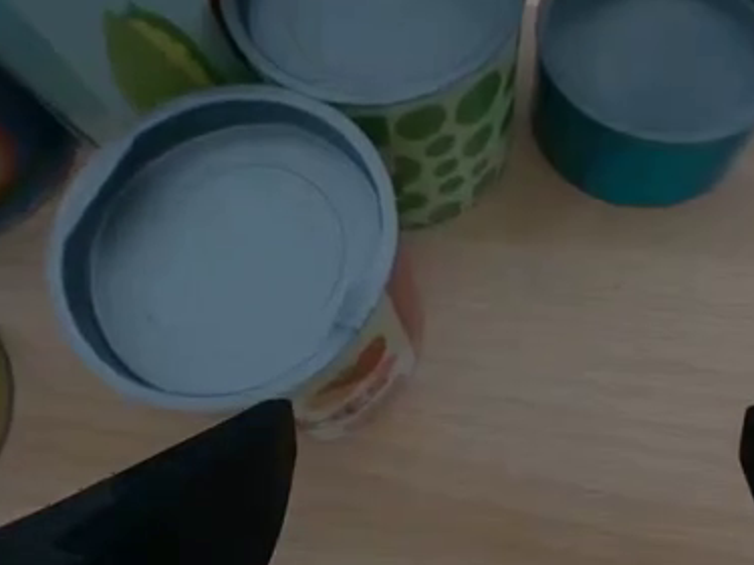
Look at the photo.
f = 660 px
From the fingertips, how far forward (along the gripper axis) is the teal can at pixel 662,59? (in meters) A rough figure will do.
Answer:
0.08 meters
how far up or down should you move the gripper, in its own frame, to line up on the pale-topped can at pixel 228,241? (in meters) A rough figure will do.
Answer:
0.03 meters up
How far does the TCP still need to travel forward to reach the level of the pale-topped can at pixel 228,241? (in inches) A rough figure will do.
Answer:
1 inch
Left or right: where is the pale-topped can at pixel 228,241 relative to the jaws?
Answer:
Left
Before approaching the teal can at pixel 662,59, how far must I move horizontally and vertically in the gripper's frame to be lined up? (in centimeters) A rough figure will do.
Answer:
4 centimeters right / 6 centimeters up
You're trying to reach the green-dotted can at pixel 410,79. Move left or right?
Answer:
Left
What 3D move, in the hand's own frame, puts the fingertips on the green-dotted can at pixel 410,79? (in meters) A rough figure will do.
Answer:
0.02 meters left / 0.06 meters up / 0.05 meters forward
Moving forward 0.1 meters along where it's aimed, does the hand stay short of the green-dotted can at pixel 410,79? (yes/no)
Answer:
No
